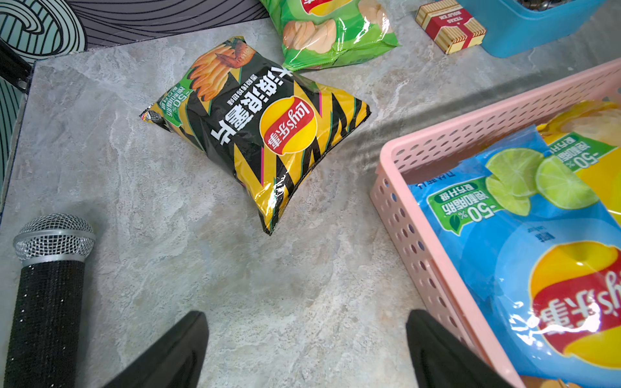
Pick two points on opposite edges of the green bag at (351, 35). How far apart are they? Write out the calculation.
Real size: about 15.3 cm
Opposite edges: (282, 35), (395, 35)
Size in pixels = 395 - 282 = 113 px
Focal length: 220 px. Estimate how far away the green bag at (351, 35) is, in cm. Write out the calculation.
Depth = focal length * real size / size in pixels = 220 * 15.3 / 113 = 29.8 cm
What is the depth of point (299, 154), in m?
0.208
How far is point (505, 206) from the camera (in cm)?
18.0
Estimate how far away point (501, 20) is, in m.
0.318
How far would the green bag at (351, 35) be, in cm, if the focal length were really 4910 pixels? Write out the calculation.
Depth = focal length * real size / size in pixels = 4910 * 15.3 / 113 = 664.8 cm
